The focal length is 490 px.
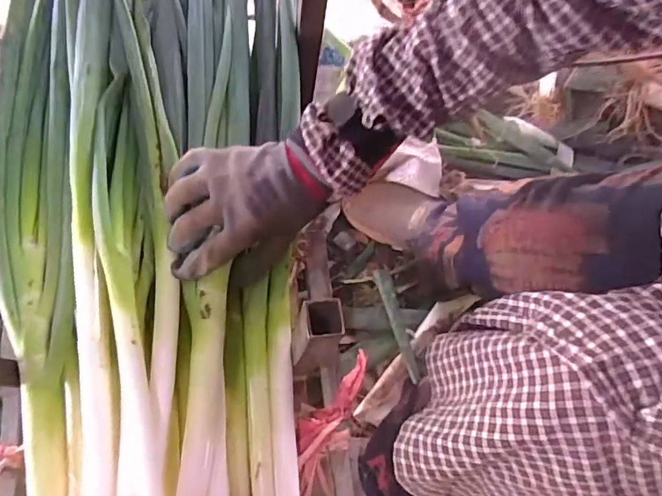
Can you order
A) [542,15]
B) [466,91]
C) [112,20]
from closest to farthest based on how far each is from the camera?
[542,15] < [466,91] < [112,20]

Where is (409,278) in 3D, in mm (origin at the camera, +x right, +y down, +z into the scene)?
(111, 46, 751)

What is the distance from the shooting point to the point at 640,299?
31.0cm

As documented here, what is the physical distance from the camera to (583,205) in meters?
0.341

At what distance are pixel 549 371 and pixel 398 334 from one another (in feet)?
1.302

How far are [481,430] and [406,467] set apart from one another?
0.073m

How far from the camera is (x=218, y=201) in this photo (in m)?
0.399

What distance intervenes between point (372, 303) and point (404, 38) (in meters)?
0.422

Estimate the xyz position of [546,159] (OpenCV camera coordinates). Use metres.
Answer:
(0.312, -0.130, 0.788)

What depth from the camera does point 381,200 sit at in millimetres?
754

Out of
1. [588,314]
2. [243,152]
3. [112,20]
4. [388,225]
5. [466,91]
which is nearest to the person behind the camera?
[588,314]

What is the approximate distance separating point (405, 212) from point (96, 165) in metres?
0.449

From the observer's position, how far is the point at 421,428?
1.195 ft

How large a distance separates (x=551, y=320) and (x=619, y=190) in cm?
10.5

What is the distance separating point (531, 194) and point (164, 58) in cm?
37.6

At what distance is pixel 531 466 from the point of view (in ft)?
1.046

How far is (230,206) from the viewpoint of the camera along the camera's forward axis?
399 millimetres

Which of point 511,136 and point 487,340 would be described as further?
point 511,136

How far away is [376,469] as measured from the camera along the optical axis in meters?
0.566

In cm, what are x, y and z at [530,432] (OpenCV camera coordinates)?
(11.2, 10.6, 29.8)

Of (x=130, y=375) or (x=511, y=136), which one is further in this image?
(x=511, y=136)

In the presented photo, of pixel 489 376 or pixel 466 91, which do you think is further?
pixel 466 91

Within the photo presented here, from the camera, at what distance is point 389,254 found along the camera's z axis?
0.772 metres
